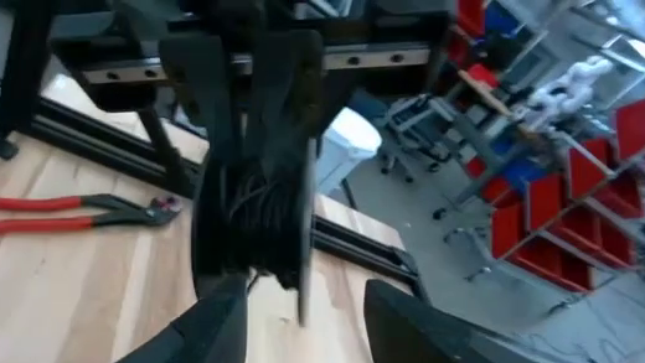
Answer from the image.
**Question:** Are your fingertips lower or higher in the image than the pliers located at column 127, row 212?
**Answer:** lower

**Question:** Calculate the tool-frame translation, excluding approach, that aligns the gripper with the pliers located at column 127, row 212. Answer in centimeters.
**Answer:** left 19.4, down 10.8

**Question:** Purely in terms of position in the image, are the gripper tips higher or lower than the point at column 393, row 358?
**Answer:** higher

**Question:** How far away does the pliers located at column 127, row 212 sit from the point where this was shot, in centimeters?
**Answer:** 50.8

